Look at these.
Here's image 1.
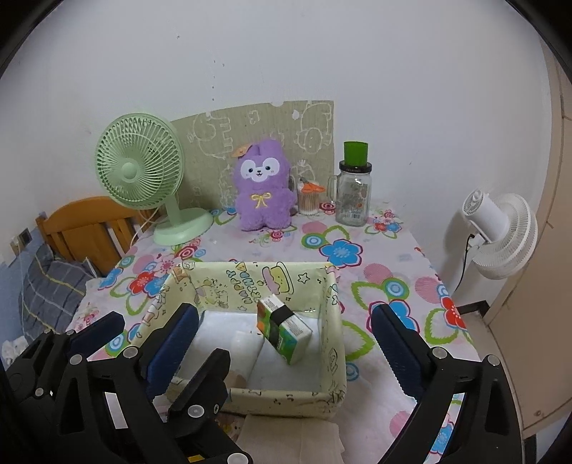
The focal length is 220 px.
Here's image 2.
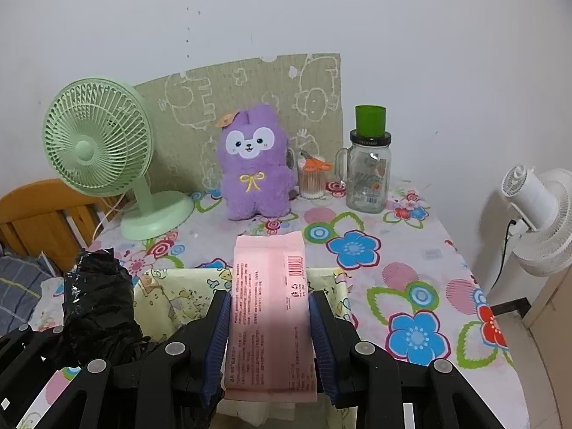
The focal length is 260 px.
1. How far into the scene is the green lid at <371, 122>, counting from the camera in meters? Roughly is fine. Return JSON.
{"estimate_m": 0.37}
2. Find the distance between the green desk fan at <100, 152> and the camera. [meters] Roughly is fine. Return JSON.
{"estimate_m": 0.33}
